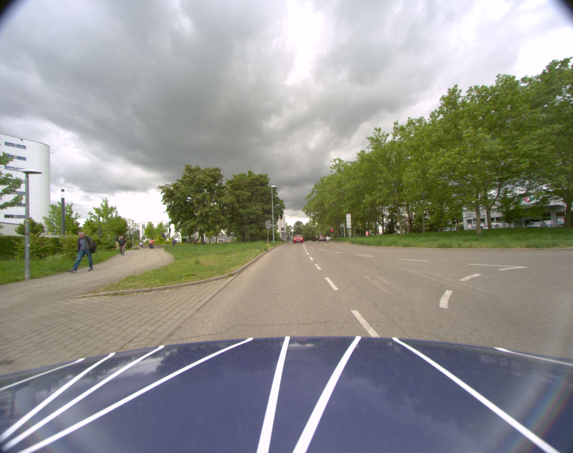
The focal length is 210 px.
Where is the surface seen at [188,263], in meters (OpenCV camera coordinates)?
(-5.12, 1.93, 10.89)

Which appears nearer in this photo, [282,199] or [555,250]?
[555,250]

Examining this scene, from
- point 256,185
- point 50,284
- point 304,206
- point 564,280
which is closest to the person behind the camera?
point 564,280

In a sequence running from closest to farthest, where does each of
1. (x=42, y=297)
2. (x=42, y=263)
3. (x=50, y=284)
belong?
(x=42, y=297), (x=50, y=284), (x=42, y=263)

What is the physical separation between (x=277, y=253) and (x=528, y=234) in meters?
24.3

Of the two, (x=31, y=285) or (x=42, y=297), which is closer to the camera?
(x=42, y=297)

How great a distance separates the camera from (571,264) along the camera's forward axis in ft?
27.9

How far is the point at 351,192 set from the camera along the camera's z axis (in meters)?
32.1

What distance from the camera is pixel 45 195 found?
62400mm

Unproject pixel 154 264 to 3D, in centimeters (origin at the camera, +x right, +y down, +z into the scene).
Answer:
(-754, 218, 1195)

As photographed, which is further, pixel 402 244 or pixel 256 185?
pixel 256 185

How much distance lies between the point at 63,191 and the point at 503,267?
102 ft

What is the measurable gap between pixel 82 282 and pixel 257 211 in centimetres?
2232

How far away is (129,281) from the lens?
6.76m

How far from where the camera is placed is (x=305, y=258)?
1295cm

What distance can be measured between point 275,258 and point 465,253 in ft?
39.1

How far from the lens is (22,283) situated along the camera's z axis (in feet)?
24.3

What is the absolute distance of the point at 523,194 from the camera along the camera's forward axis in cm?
3347

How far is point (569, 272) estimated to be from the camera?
7202 millimetres

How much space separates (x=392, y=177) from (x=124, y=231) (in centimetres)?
4454

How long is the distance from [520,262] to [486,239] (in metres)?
9.98

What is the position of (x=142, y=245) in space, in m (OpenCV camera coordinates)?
(-22.72, 2.98, 33.00)

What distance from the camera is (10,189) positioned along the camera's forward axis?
27.9ft
